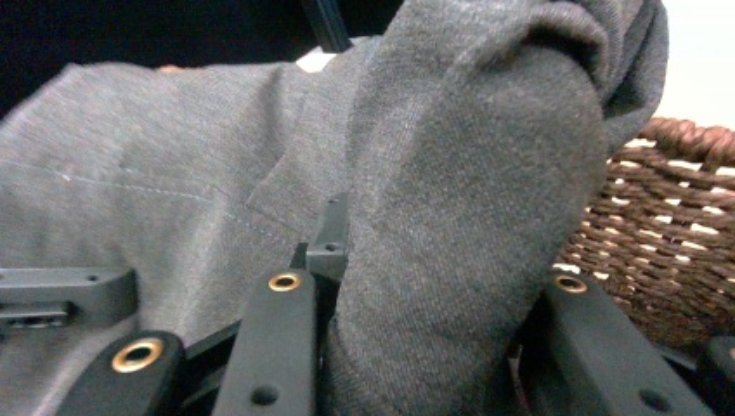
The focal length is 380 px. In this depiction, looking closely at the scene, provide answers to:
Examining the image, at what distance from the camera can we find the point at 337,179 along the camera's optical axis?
110 mm

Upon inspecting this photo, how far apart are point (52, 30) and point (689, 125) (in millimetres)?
1144

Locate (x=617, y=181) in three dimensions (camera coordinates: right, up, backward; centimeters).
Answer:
(10.2, 1.1, -15.3)

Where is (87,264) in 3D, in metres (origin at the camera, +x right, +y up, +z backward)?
(-0.103, -0.021, -0.138)

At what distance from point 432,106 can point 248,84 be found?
11.9 cm

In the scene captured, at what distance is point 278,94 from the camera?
15.4 cm

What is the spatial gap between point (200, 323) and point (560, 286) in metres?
0.096

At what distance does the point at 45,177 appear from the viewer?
132 mm

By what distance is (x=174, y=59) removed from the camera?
3.506 ft

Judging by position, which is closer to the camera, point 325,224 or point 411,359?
point 411,359

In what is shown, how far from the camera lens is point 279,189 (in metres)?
0.120

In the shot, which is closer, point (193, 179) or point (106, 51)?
point (193, 179)

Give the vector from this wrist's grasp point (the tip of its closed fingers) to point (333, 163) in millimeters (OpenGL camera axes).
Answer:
(-19, 20, -1)

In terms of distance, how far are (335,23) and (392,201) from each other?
1.463 m

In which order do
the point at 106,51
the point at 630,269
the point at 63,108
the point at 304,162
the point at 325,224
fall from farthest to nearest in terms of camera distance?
the point at 106,51, the point at 630,269, the point at 63,108, the point at 304,162, the point at 325,224

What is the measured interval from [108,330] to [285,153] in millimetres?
93

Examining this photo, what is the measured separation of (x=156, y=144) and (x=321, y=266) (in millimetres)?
94

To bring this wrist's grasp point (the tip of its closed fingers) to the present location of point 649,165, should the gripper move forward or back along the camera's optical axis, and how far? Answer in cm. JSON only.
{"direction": "forward", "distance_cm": 2.6}

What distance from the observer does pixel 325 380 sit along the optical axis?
6.6 cm

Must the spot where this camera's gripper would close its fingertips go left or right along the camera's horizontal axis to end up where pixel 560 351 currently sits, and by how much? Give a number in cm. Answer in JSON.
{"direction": "right", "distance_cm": 2.3}

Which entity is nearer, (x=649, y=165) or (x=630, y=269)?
(x=649, y=165)

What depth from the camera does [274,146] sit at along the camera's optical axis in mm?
134

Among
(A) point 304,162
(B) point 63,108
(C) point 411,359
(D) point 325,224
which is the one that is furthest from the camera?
(B) point 63,108

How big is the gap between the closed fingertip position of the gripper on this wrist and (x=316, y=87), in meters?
0.066

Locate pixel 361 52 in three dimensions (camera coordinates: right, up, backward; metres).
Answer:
(-0.002, 0.053, -0.129)

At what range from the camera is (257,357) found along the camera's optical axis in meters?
0.055

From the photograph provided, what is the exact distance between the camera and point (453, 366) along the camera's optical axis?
0.198 feet
